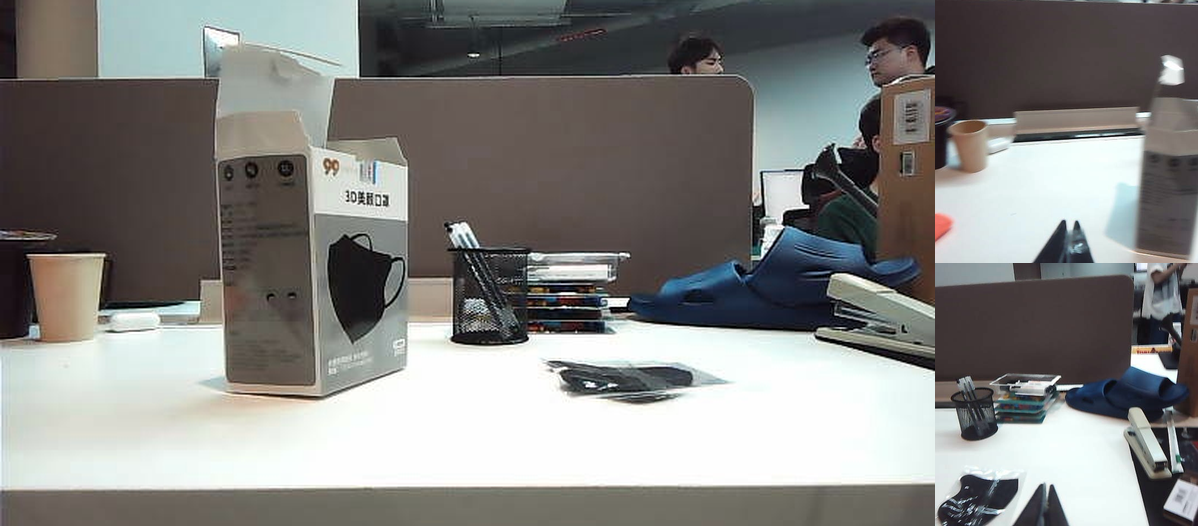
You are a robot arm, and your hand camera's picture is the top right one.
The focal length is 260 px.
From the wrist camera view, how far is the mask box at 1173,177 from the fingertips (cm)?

Roughly 24 centimetres.

